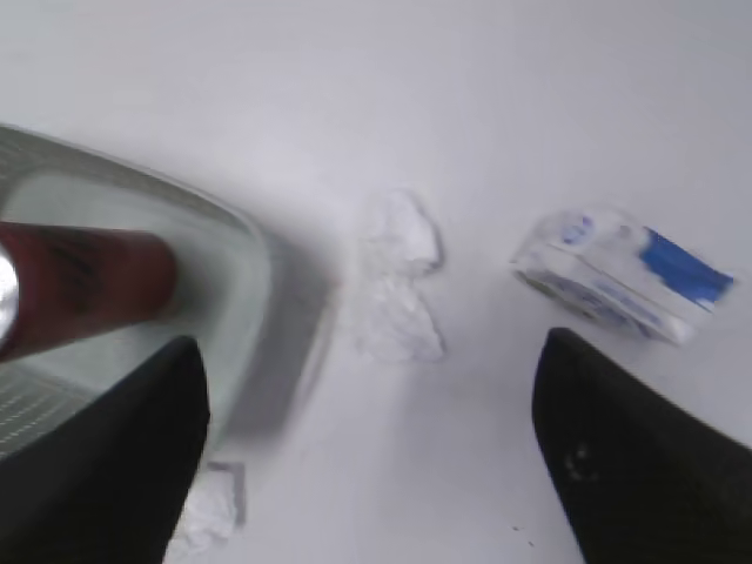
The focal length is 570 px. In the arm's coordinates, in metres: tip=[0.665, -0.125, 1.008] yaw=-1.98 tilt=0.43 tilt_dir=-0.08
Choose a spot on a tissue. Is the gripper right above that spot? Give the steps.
Tissue: at (397, 282)
Going straight down, the gripper lands at: (420, 296)
Gap right in the image ≈ -0.013 m
Gap up in the image ≈ 0.009 m
Image right, in the arm's axes = (cos(yaw), sin(yaw)) = (cos(-1.98), sin(-1.98)) = (-0.398, -0.917)
Image up, in the arm's axes = (-sin(yaw), cos(yaw)) = (0.917, -0.398)
Move = gap right · image right + gap up · image up = -0.013 · (-0.398, -0.917) + 0.009 · (0.917, -0.398) = (0.013, 0.008) m
Target = tip + move = (0.665, -0.125) + (0.013, 0.008) = (0.678, -0.117) m
Distance to move = √(0.013² + 0.008²) = 0.015 m
Lined up (within 0.02 m)? 0.015 < 0.02, so yes
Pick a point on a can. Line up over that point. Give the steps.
Can: at (82, 289)
Going straight down, the gripper lands at: (420, 296)
Gap right in the image ≈ -0.136 m
Gap up in the image ≈ 0.011 m
Image right, in the arm's axes = (cos(yaw), sin(yaw)) = (cos(-1.98), sin(-1.98)) = (-0.398, -0.917)
Image up, in the arm's axes = (-sin(yaw), cos(yaw)) = (0.917, -0.398)
Move = gap right · image right + gap up · image up = -0.136 · (-0.398, -0.917) + 0.011 · (0.917, -0.398) = (0.064, 0.120) m
Target = tip + move = (0.665, -0.125) + (0.064, 0.120) = (0.729, -0.005) m
Distance to move = √(0.064² + 0.120²) = 0.136 m
Lined up before moving (within 0.02 m)? 0.136 ≥ 0.02, so no
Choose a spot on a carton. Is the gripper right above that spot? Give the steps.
Carton: at (623, 276)
Going straight down, the gripper lands at: (420, 296)
Gap right in the image ≈ 0.086 m
Gap up in the image ≈ 0.017 m
Image right, in the arm's axes = (cos(yaw), sin(yaw)) = (cos(-1.98), sin(-1.98)) = (-0.398, -0.917)
Image up, in the arm's axes = (-sin(yaw), cos(yaw)) = (0.917, -0.398)
Move = gap right · image right + gap up · image up = 0.086 · (-0.398, -0.917) + 0.017 · (0.917, -0.398) = (-0.019, -0.086) m
Target = tip + move = (0.665, -0.125) + (-0.019, -0.086) = (0.646, -0.211) m
Distance to move = √((-0.019)² + (-0.086)²) = 0.088 m
Lined up (within 0.02 m)? 0.088 ≥ 0.02, so no
